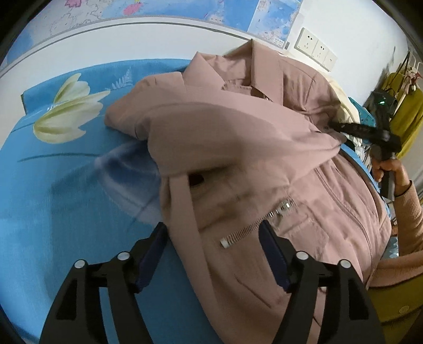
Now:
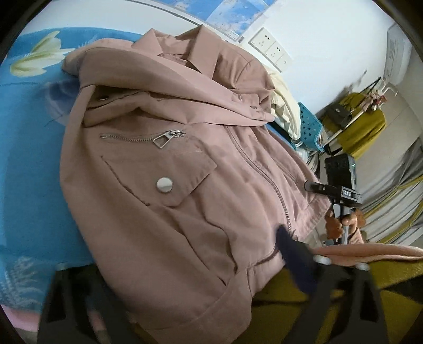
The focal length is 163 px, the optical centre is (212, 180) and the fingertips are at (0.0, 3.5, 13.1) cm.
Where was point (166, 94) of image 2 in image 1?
[265, 158]
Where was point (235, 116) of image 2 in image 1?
[322, 155]
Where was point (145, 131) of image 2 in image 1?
[255, 211]
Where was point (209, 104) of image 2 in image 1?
[302, 153]
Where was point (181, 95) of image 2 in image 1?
[279, 154]
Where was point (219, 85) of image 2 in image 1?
[296, 115]
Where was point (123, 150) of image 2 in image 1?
[249, 254]
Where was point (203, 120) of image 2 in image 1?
[302, 174]
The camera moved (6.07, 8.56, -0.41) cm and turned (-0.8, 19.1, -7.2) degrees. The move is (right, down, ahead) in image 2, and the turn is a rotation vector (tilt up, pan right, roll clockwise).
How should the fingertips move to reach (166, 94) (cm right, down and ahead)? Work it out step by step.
In image 1: (265, 158)
Lens distortion: too large to triangulate
Depth by eye ≈ 17.7 cm
Right of the camera ≈ -5.7 cm
Down from the camera ≈ -10.8 cm
Offset = (right, down, depth) − fingertips = (-5.7, -10.8, 17.7) − (0.0, 3.5, 13.1) = (-5.7, -14.3, 4.6) cm
Would closing now pinch that exact spot? no
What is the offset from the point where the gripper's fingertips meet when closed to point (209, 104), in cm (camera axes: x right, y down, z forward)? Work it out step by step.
In image 1: (302, 153)
Lens distortion: too large to triangulate
Depth by eye ≈ 22.8 cm
Right of the camera ≈ -0.4 cm
Down from the camera ≈ -11.6 cm
Offset = (right, down, depth) − fingertips = (-0.4, -11.6, 22.8) − (0.0, 3.5, 13.1) = (-0.4, -15.1, 9.7) cm
Would closing now pinch that exact spot? no
